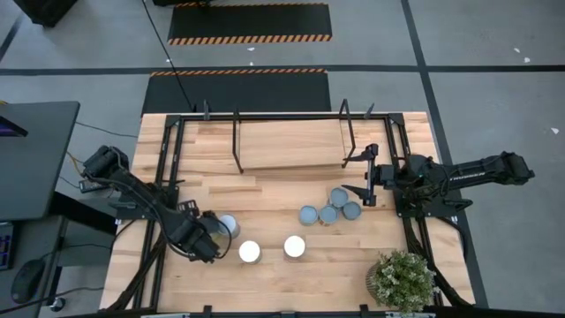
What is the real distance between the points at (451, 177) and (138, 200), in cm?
82.8
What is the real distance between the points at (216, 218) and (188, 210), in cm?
9.2
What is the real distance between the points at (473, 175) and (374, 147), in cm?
28.1
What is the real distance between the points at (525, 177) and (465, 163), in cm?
15.8
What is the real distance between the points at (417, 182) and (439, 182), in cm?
5.7
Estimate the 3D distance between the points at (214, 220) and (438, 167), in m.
0.68
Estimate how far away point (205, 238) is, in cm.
75.1
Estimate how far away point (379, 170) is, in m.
0.80
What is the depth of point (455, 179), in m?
0.81
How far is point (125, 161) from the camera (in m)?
0.69
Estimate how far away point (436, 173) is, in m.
0.81
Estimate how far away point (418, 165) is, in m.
0.74
